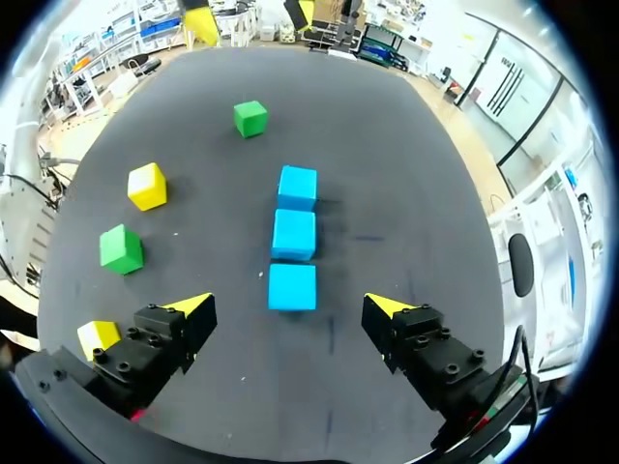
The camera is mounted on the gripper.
In this photo, does the blue cubes near 292,235 lie less than 30 cm from the point the shot was taken from? True or false?
Answer: true
Not the pixel distance, the real one: how far is point 320,152 from the blue cubes near 292,235?
Answer: approximately 12.3 cm
Could you estimate how far point 365,251 is from the camera?
Answer: approximately 17.7 cm
What's the distance from my viewpoint to point 165,215?
Answer: approximately 16.6 cm
Which lies at a shorter distance from the camera: point 428,150 or point 320,152?
Answer: point 320,152
Give the range difference of point 236,165 relative to point 345,277.
Answer: approximately 3.4 cm
What's the distance to point 419,143 from the camera position?
Answer: approximately 26.9 cm
Tell me how far it is between point 236,165 and point 165,215.
Answer: approximately 8.7 cm
